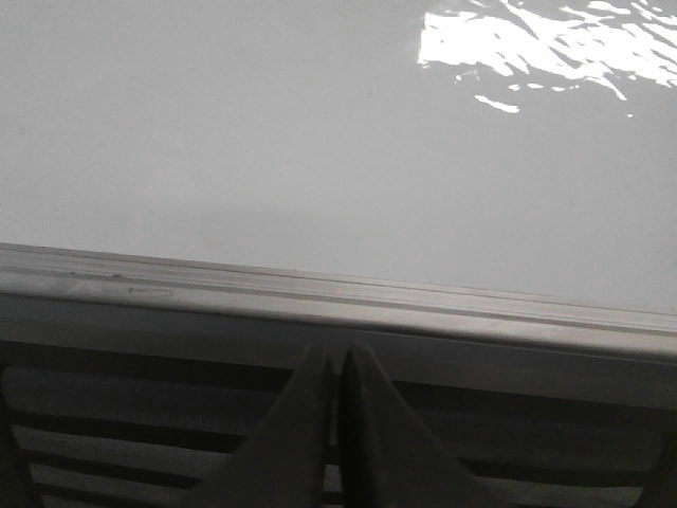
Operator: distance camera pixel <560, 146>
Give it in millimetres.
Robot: 214 millimetres.
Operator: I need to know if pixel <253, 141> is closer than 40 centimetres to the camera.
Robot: Yep.
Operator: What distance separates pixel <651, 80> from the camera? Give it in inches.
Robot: 8.5 inches.
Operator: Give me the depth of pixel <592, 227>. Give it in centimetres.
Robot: 21.1 centimetres.
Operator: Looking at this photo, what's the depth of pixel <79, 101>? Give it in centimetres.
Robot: 22.0 centimetres.
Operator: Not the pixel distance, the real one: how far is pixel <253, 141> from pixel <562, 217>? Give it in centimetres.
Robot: 13.0 centimetres.
